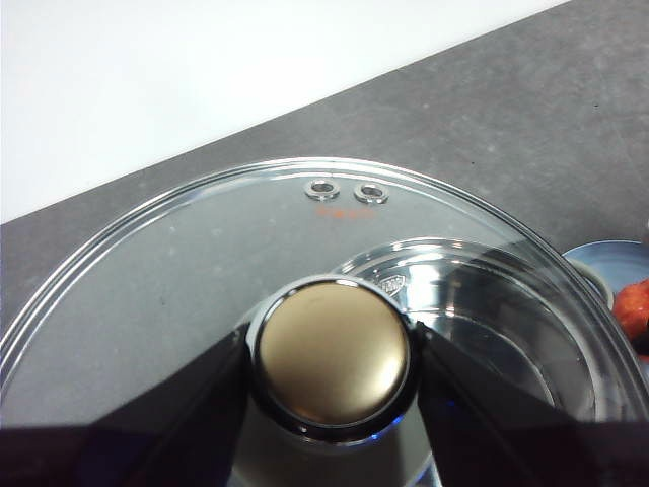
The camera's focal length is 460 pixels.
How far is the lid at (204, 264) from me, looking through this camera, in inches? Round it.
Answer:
7 inches.
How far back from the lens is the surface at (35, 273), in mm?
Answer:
651 millimeters.
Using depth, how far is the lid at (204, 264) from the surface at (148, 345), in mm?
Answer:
33 millimeters.
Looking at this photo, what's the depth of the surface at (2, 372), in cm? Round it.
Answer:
14 centimeters.
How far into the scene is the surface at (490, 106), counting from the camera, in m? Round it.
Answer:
0.75 meters.
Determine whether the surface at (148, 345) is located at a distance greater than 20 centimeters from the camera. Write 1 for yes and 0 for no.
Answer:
0
